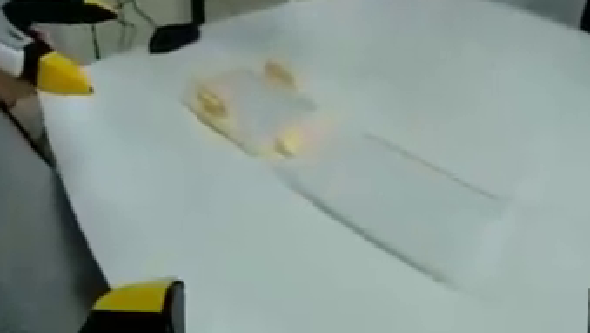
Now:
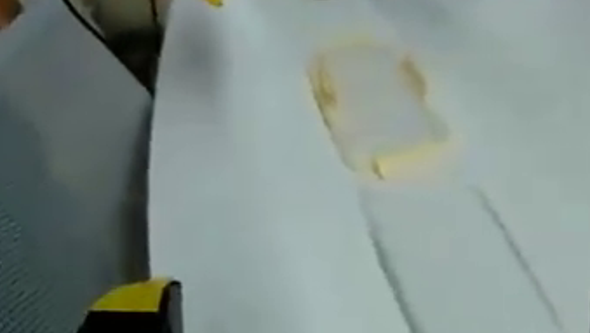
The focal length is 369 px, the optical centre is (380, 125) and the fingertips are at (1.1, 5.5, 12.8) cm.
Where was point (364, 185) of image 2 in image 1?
[276, 165]
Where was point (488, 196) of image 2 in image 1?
[385, 137]
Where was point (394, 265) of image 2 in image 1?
[339, 212]
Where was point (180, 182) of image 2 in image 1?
[113, 219]
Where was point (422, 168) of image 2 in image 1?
[320, 136]
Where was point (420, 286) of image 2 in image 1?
[369, 216]
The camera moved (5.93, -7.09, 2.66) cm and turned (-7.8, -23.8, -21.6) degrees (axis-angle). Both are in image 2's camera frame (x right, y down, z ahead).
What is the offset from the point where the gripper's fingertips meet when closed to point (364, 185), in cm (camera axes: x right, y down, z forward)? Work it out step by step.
In image 1: (276, 165)
Lens distortion: small
With the camera's turn undone = (276, 165) rotated by (7.8, 23.8, 21.6) degrees = (431, 103)
Shift in y = 103 - 185 = -82 px
Pixels from centre = 103 - 125 = -22 px
Depth = (focal length * move down - pixels from centre * move ahead) / shift = (369 * (-7.09) - (-22) * 2.66) / (-82) = (-2616.21 - (-58.52)) / (-82) = -2557.69 / (-82) = 31.2 cm
Right of the camera = (x - centre x) * depth / focal length = (364 - 380) * 31.2 / 369 = -1.4 cm
Down from the camera = (y - centre y) * depth / focal length = (185 - 125) * 31.2 / 369 = 5.1 cm
From the fingertips = (right, down, depth) - fingertips = (-1.4, 5.1, 31.2) - (1.1, 5.5, 12.8) = (-2.5, -0.4, 18.4) cm
Between the fingers? no
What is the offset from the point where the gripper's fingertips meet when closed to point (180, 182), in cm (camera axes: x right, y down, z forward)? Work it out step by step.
In image 1: (113, 219)
Lens distortion: too large to triangulate
Estimated depth ≈ 27.8 cm
Right of the camera ≈ -17.0 cm
Down from the camera ≈ 4.8 cm
From the fingertips = (right, down, depth) - fingertips = (-17.0, 4.8, 27.8) - (1.1, 5.5, 12.8) = (-18.1, -0.7, 15.0) cm
Between the fingers? no
